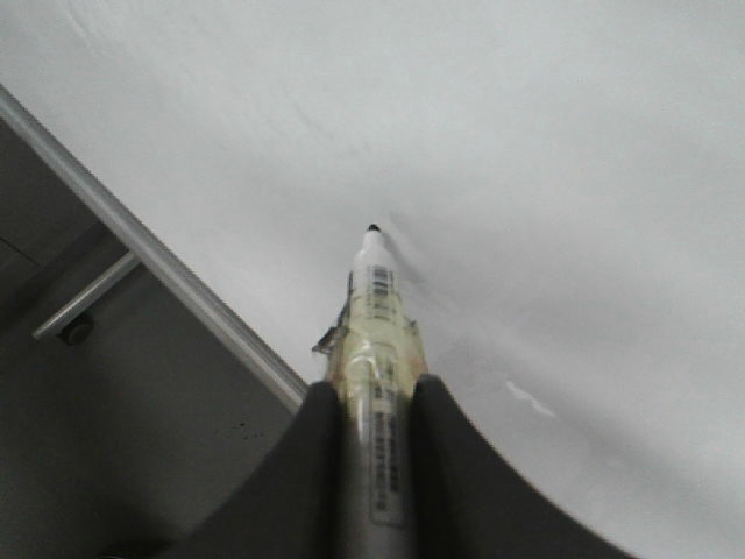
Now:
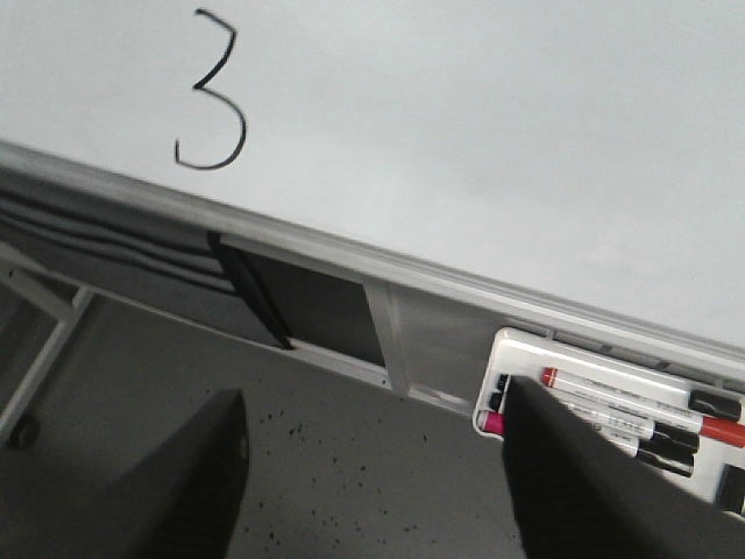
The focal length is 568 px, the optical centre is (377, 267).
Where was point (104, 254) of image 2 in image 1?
hidden
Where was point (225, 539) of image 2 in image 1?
on the gripper
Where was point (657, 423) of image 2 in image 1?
out of view
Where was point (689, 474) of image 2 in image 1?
out of view
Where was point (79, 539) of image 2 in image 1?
on the gripper
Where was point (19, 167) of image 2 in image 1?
[116, 228]
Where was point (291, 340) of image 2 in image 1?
hidden
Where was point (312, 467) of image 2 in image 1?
hidden
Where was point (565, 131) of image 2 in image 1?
out of view
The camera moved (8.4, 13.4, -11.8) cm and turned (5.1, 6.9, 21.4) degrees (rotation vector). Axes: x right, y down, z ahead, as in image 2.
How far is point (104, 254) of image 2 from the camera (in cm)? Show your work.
In image 1: hidden, so can't triangulate
Depth: about 61.1 cm
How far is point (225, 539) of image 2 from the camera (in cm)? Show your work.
In image 1: it moves with the camera, so can't triangulate
Depth: about 9.8 cm
